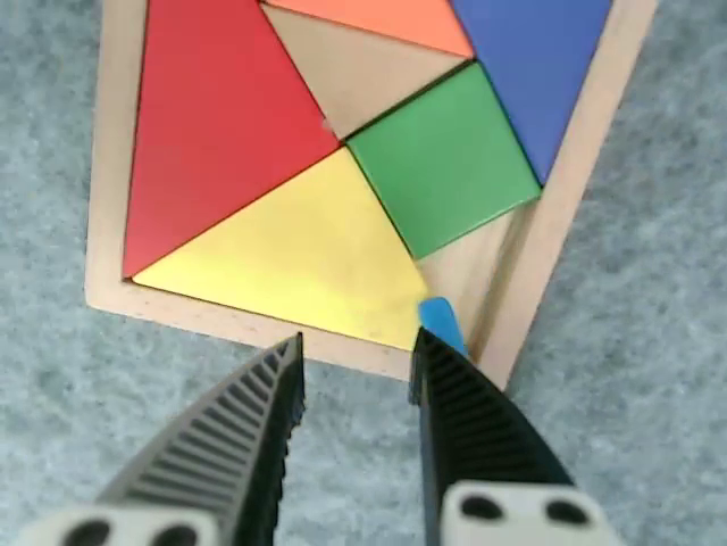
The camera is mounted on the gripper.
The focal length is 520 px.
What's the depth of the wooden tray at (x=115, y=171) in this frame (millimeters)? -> 127 millimeters
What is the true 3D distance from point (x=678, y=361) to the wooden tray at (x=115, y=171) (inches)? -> 6.3 inches
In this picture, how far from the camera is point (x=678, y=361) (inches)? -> 5.7 inches
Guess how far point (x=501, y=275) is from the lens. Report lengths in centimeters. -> 13.1 centimeters
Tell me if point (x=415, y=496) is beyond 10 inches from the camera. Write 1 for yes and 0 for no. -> 0
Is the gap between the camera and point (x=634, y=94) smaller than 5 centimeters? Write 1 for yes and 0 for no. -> 0
